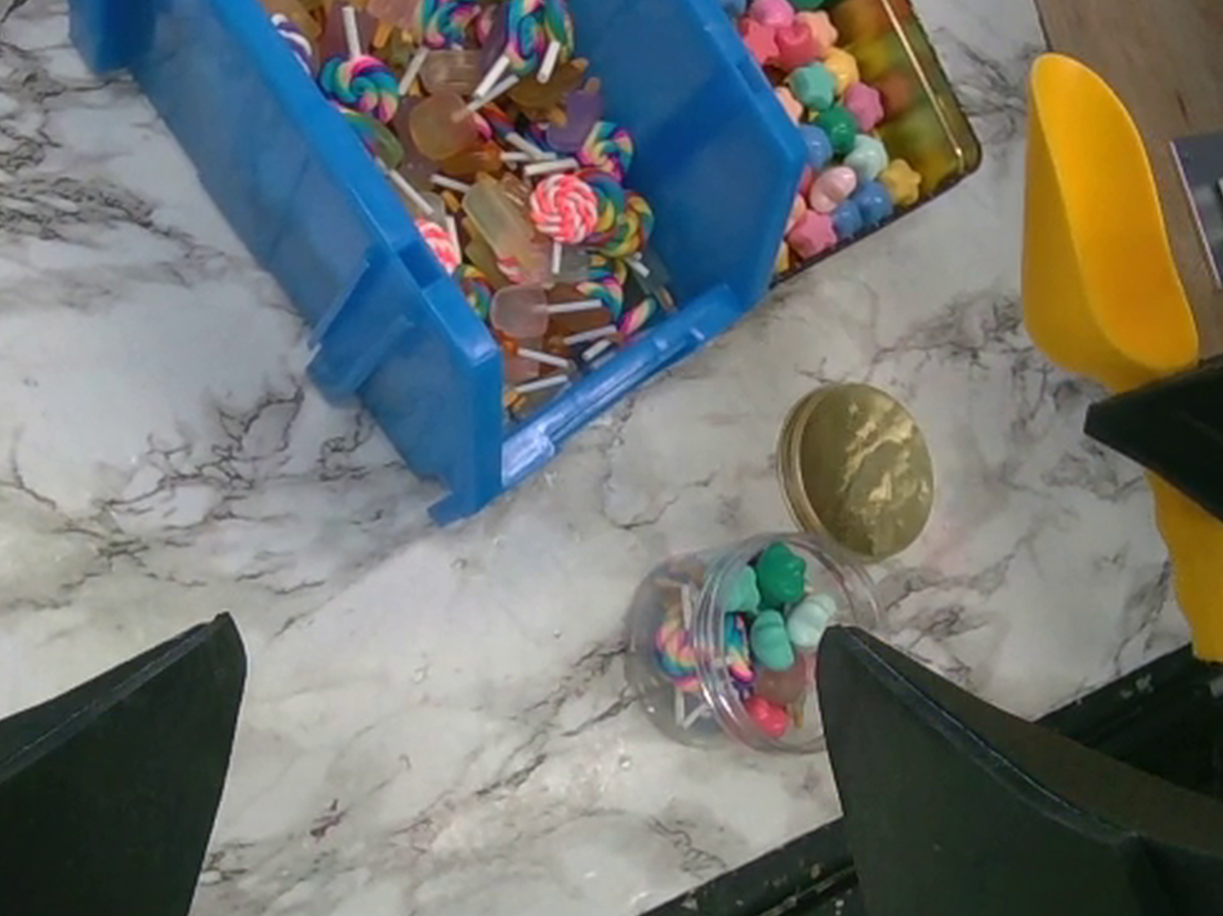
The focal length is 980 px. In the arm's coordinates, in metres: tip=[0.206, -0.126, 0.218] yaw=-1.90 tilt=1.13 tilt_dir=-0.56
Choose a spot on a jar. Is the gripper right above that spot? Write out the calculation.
Jar: pixel (700, 680)
Spot straight below the gripper: (283, 691)
Gap right in the image: about 0.143 m
Gap up in the image: about 0.005 m
Image right, in the arm's axes = (cos(yaw), sin(yaw)) = (cos(-1.90), sin(-1.90)) = (-0.323, -0.946)
Image up, in the arm's axes = (-sin(yaw), cos(yaw)) = (0.946, -0.323)
Move = gap right * image right + gap up * image up = 0.143 * (-0.323, -0.946) + 0.005 * (0.946, -0.323) = (-0.041, -0.137) m
New position = tip + move = (0.206, -0.126) + (-0.041, -0.137) = (0.165, -0.263) m
Distance to move = sqrt((-0.041)^2 + (-0.137)^2) = 0.143 m
Lined up (within 0.02 m)? 0.143 >= 0.02, so no
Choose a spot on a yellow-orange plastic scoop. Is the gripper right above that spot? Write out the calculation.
Yellow-orange plastic scoop: pixel (1104, 298)
Spot straight below the gripper: (283, 691)
Gap right in the image: about 0.245 m
Gap up in the image: about 0.132 m
Image right, in the arm's axes = (cos(yaw), sin(yaw)) = (cos(-1.90), sin(-1.90)) = (-0.323, -0.946)
Image up, in the arm's axes = (-sin(yaw), cos(yaw)) = (0.946, -0.323)
Move = gap right * image right + gap up * image up = 0.245 * (-0.323, -0.946) + 0.132 * (0.946, -0.323) = (0.046, -0.274) m
New position = tip + move = (0.206, -0.126) + (0.046, -0.274) = (0.252, -0.400) m
Distance to move = sqrt(0.046^2 + (-0.274)^2) = 0.278 m
Lined up (within 0.02 m)? 0.278 >= 0.02, so no
